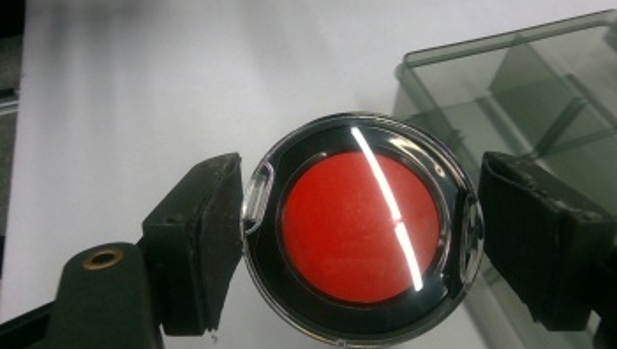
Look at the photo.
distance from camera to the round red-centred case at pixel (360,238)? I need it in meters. About 0.090 m.
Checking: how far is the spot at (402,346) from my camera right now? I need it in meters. About 0.142 m.
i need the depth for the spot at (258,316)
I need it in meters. About 0.149 m.
